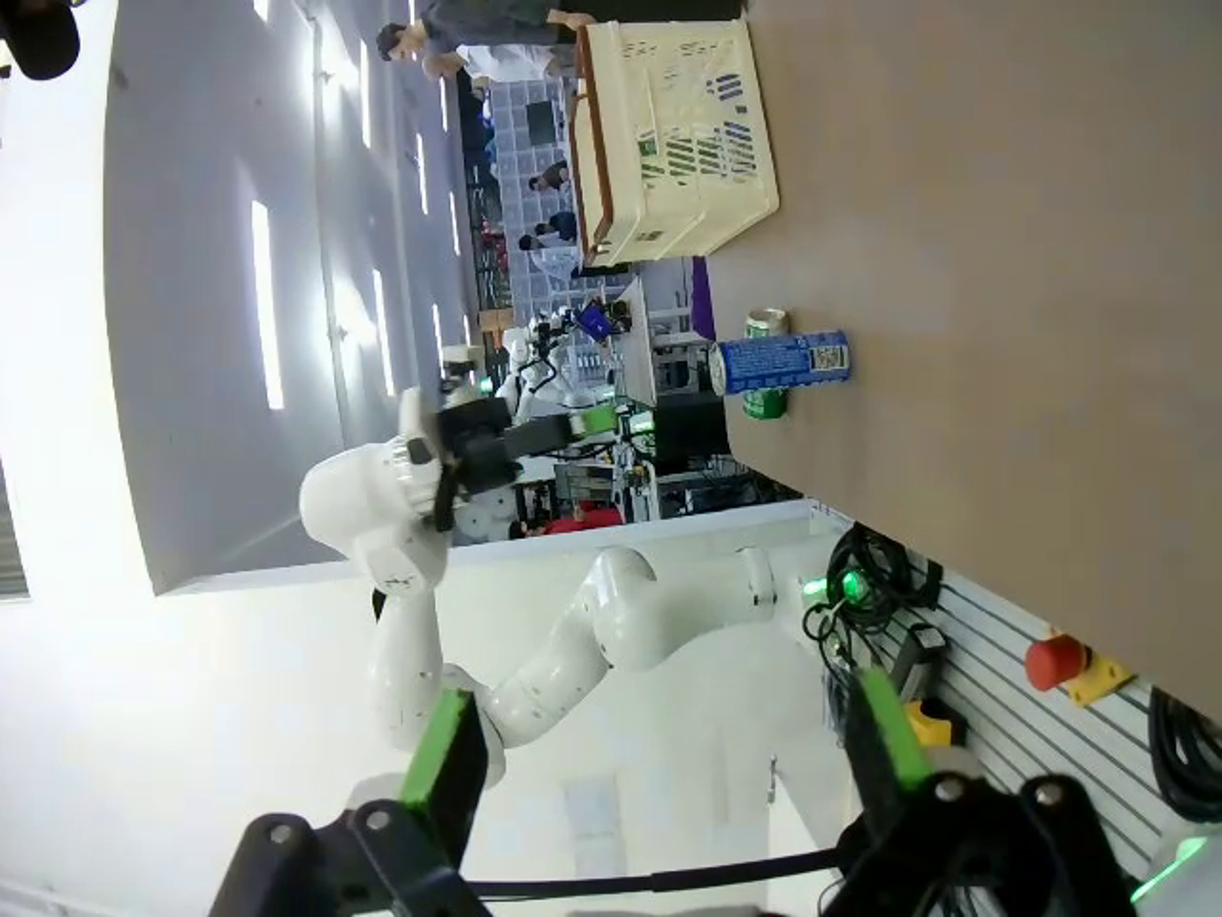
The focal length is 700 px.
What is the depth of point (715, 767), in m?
1.090
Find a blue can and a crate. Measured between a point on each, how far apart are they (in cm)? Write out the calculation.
Blue can: pixel (787, 362), depth ≈ 60.7 cm
Crate: pixel (669, 132), depth ≈ 65.9 cm
Offset in the image plane ≈ 27.0 cm
Depth offset = 65.9 − 60.7 = 5.2 cm
Total distance = √(offset in the image plane² + depth offset²) = √(27.0² + 5.2²) = 27.5 cm
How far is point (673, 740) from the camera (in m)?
1.089
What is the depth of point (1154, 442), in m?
0.271
